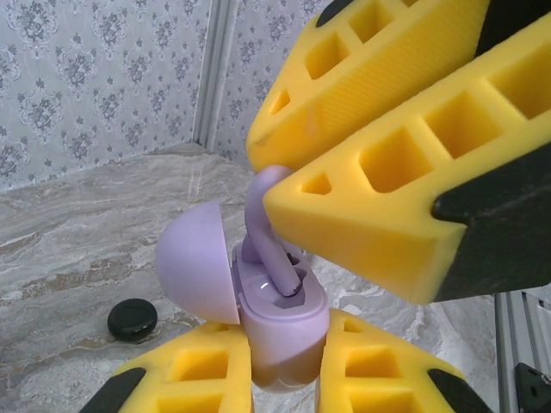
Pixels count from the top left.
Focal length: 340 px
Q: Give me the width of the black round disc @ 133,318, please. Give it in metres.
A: 0.048 m
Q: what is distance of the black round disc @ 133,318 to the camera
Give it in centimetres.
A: 35.1 cm
